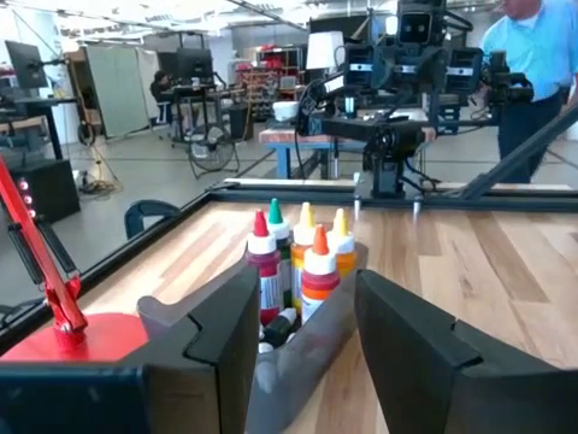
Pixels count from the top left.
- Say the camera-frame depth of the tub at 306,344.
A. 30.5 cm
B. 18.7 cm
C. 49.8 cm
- A
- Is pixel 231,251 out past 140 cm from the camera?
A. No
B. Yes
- A
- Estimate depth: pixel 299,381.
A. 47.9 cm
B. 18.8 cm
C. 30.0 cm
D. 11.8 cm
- C
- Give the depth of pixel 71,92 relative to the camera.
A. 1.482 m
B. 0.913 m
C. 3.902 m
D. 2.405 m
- C
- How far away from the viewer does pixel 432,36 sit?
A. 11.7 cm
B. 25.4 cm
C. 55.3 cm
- C
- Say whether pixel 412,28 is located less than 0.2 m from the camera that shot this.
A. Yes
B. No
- B
